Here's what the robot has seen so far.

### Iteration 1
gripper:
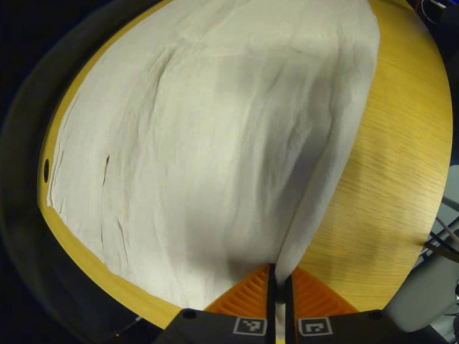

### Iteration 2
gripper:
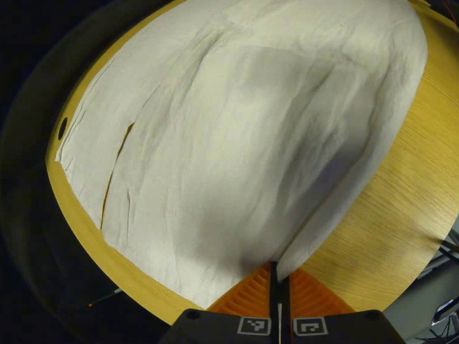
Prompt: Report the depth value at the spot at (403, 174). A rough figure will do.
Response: 0.10 m

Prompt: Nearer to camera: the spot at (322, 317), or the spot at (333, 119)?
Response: The spot at (322, 317)

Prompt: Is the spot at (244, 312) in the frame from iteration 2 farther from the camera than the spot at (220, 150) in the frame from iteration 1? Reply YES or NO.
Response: NO

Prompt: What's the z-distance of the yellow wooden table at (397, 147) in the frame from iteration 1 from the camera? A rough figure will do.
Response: 0.10 m

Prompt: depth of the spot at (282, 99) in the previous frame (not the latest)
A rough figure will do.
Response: 0.13 m

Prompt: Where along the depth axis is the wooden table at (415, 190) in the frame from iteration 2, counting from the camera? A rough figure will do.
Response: 0.09 m

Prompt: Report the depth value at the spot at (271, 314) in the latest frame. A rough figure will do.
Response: 0.07 m

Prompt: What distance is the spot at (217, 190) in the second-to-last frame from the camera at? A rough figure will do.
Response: 0.14 m

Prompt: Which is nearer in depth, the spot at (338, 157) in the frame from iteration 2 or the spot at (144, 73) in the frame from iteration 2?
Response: The spot at (338, 157) in the frame from iteration 2

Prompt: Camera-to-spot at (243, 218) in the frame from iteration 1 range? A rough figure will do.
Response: 0.14 m

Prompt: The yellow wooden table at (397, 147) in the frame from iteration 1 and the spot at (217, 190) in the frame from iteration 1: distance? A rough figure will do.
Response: 0.14 m

